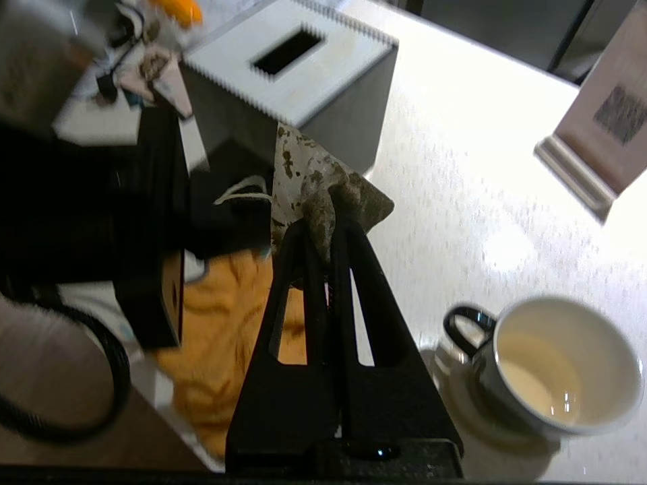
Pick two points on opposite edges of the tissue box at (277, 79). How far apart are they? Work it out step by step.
Real size ~ 18.7 cm
Opposite edges: (181, 65), (388, 96)
Size in pixels = sqrt((388 - 181)**2 + (96 - 65)**2) = 209 px
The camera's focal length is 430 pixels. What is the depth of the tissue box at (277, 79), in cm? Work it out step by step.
Distance from the camera = focal length * real size / size in pixels = 430 * 18.7 / 209 = 38.5 cm
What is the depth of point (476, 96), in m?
0.543
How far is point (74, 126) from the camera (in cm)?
54.8
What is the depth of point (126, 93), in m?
0.579
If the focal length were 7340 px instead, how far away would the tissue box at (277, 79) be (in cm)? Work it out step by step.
Distance from the camera = focal length * real size / size in pixels = 7340 * 18.7 / 209 = 656.7 cm
